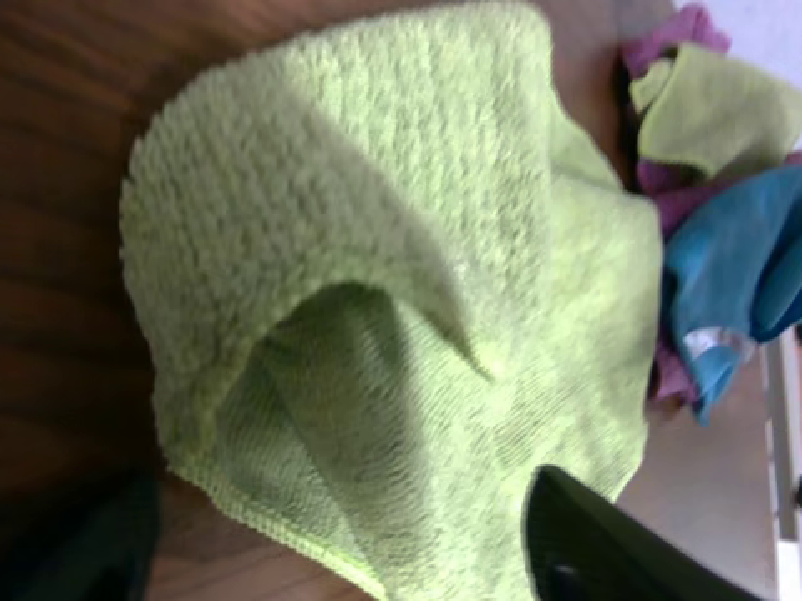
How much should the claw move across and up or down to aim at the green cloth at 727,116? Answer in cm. 23.0 centimetres to the right and 3.2 centimetres up
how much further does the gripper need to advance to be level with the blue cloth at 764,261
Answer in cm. 23.1 centimetres
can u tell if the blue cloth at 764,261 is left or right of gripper right
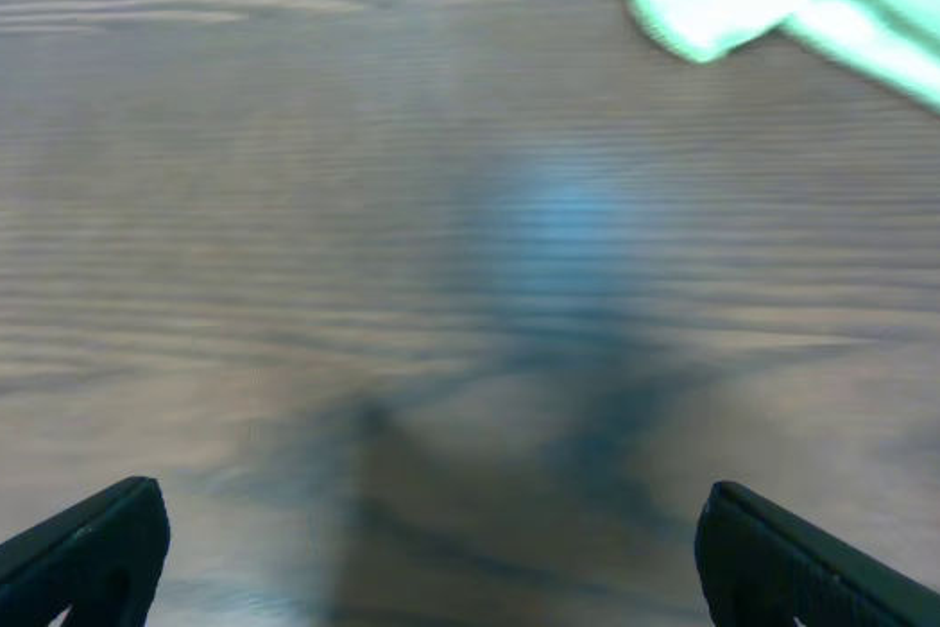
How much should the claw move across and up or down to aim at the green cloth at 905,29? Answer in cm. 19.5 centimetres to the right and 7.0 centimetres up
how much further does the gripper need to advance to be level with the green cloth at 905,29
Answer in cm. 18.9 centimetres
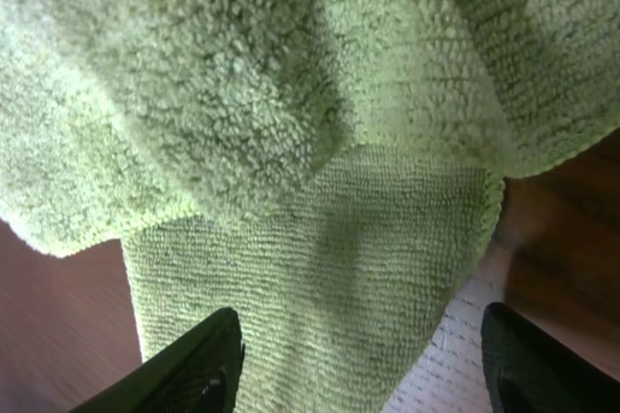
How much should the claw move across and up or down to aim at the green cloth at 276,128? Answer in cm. 1.6 centimetres to the left and 5.0 centimetres up
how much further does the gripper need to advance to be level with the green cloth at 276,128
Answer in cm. 0.6 centimetres
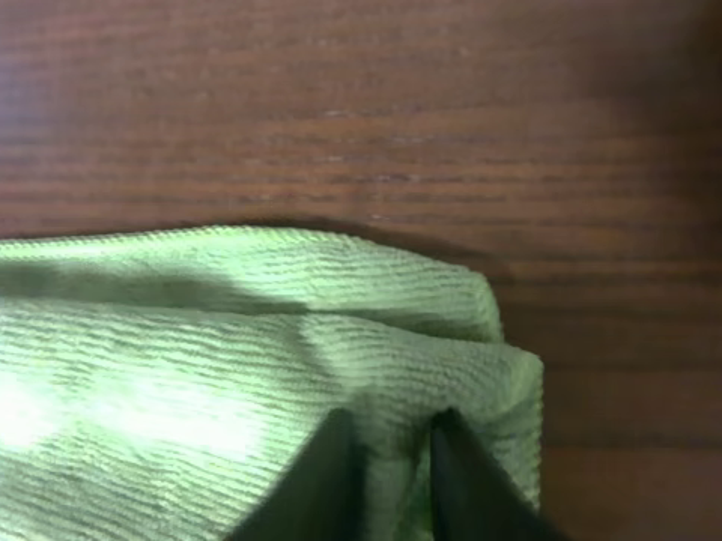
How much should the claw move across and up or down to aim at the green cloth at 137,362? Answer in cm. 5.5 centimetres to the left and 0.7 centimetres up
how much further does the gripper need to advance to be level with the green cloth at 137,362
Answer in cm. 1.7 centimetres
